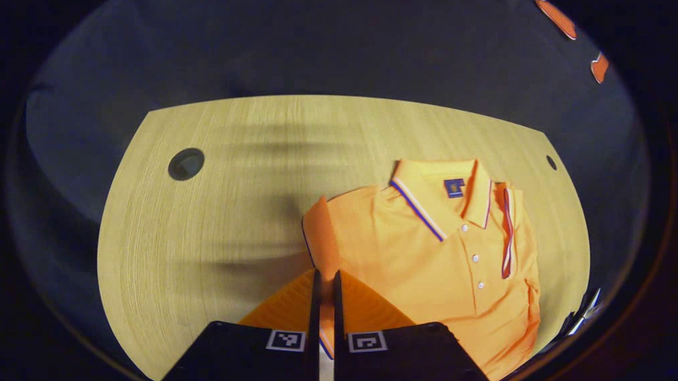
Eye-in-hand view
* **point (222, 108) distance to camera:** 304 mm
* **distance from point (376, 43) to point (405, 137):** 174 mm
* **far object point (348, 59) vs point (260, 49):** Point (348, 59)
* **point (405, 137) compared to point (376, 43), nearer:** Point (376, 43)
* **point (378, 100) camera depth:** 360 mm
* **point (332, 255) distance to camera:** 153 mm
